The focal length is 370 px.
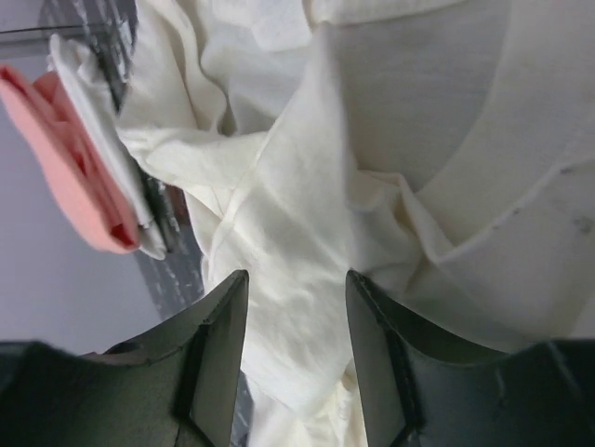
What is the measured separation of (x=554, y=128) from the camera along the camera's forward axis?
8.3 cm

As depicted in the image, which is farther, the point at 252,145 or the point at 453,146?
the point at 252,145

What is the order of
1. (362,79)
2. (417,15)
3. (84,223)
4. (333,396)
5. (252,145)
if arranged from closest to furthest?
(417,15)
(362,79)
(252,145)
(333,396)
(84,223)

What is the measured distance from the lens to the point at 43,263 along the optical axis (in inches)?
23.94

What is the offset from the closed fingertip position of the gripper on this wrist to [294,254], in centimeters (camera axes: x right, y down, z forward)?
(-0.1, -0.8, 0.7)

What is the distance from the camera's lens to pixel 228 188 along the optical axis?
0.18 metres

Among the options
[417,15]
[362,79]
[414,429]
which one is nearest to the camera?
[414,429]

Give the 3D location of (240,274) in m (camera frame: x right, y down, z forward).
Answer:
(-0.022, 0.017, 0.134)

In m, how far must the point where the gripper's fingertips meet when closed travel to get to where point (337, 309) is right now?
0.02

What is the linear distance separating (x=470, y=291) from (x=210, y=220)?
0.453 feet

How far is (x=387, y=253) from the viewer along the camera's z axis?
131mm

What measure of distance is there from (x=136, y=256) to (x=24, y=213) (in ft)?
0.60

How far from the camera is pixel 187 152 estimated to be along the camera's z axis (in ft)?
0.56

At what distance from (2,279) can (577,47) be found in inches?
29.50

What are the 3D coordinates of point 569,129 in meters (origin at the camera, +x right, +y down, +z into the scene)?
(0.060, -0.022, 0.081)

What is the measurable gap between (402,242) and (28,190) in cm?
65.5

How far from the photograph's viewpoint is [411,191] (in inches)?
4.75

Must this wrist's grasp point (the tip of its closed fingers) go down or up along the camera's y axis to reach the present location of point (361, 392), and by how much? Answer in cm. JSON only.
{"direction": "down", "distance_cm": 3.4}

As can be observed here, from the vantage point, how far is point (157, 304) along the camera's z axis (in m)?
0.68

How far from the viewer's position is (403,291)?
0.14 meters

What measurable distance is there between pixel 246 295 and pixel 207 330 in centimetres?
5.5

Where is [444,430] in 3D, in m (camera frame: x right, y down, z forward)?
(0.023, 0.032, 0.058)

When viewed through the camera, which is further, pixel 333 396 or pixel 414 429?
pixel 333 396

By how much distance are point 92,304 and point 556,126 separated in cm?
75.2

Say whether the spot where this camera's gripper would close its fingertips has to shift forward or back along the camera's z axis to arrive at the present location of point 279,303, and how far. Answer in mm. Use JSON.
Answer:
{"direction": "forward", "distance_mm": 25}

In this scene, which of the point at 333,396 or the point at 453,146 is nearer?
the point at 453,146

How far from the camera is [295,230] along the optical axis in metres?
0.15
